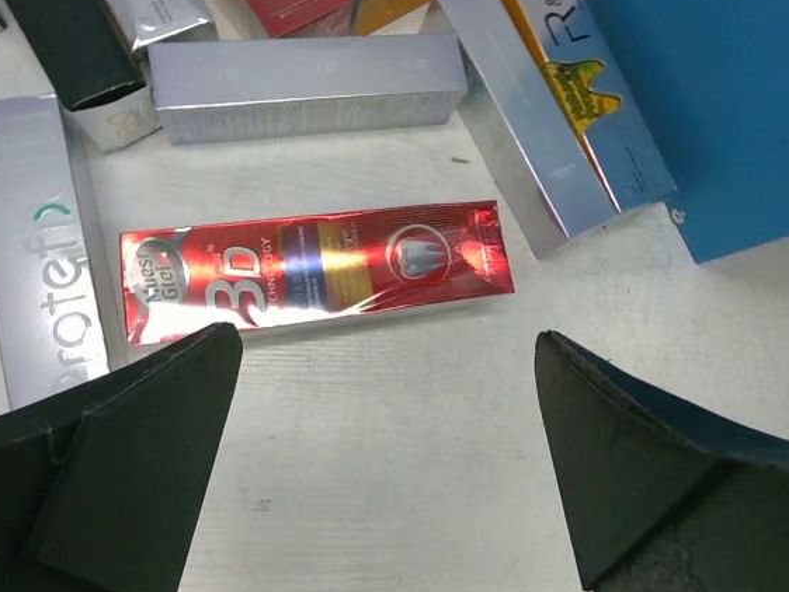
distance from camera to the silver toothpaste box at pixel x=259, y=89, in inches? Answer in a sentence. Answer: Looking through the camera, the silver toothpaste box at pixel x=259, y=89 is about 11.3 inches away.
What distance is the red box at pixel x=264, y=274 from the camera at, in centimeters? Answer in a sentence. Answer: The camera is separated from the red box at pixel x=264, y=274 by 27.1 centimeters.
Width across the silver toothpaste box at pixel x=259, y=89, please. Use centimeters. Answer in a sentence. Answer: The breadth of the silver toothpaste box at pixel x=259, y=89 is about 5.1 centimeters.
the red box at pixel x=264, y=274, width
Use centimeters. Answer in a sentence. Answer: Edge to edge, the red box at pixel x=264, y=274 spans 5.3 centimeters.
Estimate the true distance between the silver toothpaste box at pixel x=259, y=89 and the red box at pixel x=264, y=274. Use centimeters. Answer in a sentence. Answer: From the silver toothpaste box at pixel x=259, y=89 to the red box at pixel x=264, y=274 it is 9.8 centimeters.
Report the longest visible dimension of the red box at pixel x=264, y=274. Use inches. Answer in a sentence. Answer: The overall length of the red box at pixel x=264, y=274 works out to 7.6 inches.
